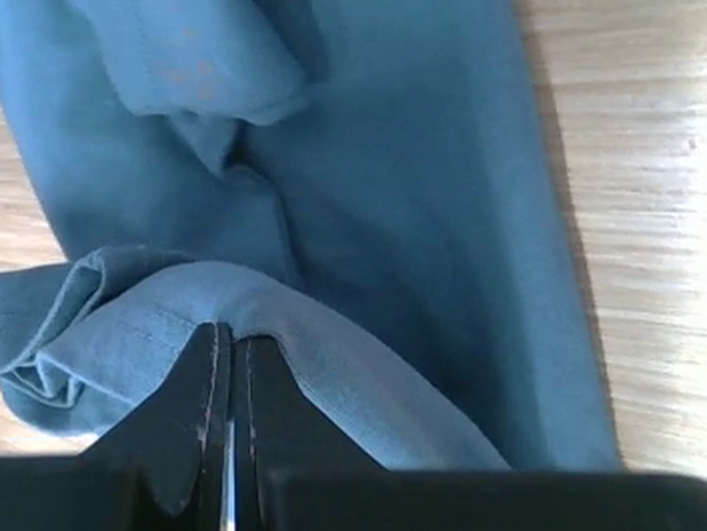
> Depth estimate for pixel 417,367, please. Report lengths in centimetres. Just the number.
25.3
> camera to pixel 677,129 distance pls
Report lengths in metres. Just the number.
0.190
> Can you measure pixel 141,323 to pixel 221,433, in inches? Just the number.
3.4
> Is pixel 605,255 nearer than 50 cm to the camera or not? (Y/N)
Y.
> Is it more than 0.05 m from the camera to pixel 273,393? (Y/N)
Y.
